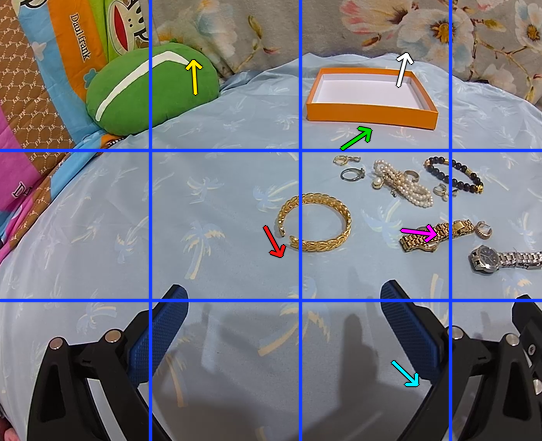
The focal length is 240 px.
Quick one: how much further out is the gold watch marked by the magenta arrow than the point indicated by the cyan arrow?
About 0.06 meters
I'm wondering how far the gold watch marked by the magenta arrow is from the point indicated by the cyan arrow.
About 0.11 meters
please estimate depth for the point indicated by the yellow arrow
About 0.50 meters
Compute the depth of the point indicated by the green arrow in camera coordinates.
About 0.30 meters
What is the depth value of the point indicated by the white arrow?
About 0.42 meters
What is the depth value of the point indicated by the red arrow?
About 0.17 meters
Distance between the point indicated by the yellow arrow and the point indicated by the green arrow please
About 0.50 meters
